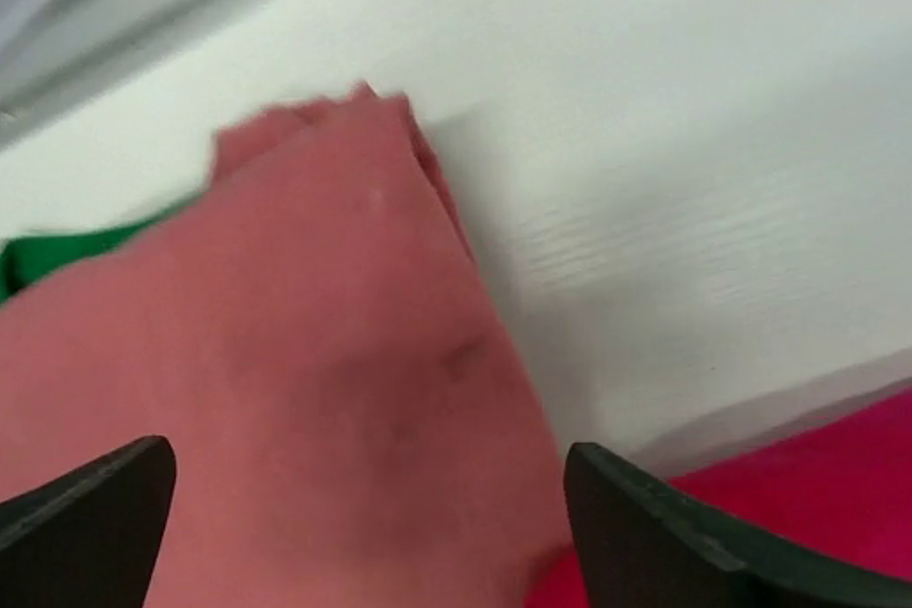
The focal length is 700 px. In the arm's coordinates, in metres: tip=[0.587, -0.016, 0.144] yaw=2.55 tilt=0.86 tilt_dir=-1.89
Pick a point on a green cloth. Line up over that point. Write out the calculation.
Green cloth: at (29, 256)
Going straight down, the gripper lands at: (434, 419)
Error right in the image ≈ -0.193 m
Error up in the image ≈ 0.057 m
Image right, in the arm's axes = (cos(yaw), sin(yaw)) = (cos(2.55), sin(2.55)) = (-0.830, 0.558)
Image up, in the arm's axes = (-sin(yaw), cos(yaw)) = (-0.558, -0.830)
Move = error right · image right + error up · image up = -0.193 · (-0.830, 0.558) + 0.057 · (-0.558, -0.830) = (0.128, -0.155) m
New position = tip + move = (0.587, -0.016) + (0.128, -0.155) = (0.715, -0.171) m
Distance to move = √(0.128² + (-0.155)²) = 0.201 m
Lined up before moving (within 0.02 m)? 0.201 ≥ 0.02, so no
